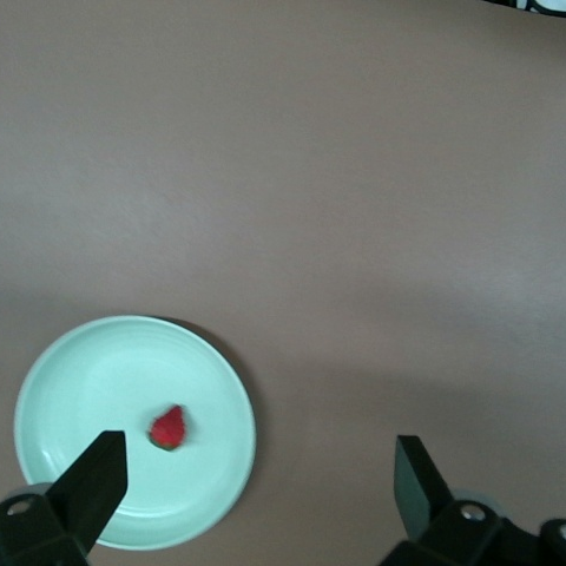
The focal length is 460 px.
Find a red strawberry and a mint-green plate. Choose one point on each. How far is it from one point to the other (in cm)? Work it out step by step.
Red strawberry: at (166, 429), depth ≈ 37.6 cm
Mint-green plate: at (114, 372), depth ≈ 39.6 cm
Gap across the image ≈ 6.7 cm
Depth gap = 39.6 − 37.6 = 2.0 cm
Total distance = √(gap across the image² + depth gap²) = √(6.7² + 2.0²) = 7.0 cm
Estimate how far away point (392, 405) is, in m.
0.400
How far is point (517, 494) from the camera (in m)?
0.404
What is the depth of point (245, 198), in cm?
39.1
